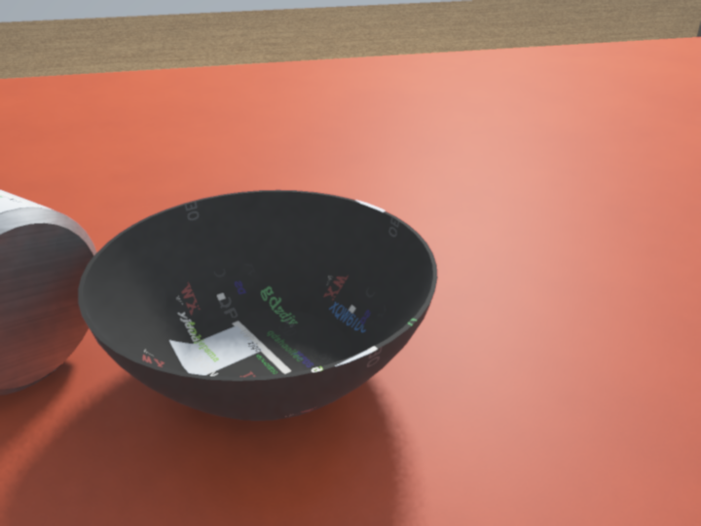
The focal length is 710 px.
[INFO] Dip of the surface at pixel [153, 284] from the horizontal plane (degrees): 55
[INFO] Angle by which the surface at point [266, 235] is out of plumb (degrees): 32
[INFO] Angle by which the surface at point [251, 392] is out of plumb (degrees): 17
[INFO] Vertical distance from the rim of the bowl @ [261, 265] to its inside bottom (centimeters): 4.0
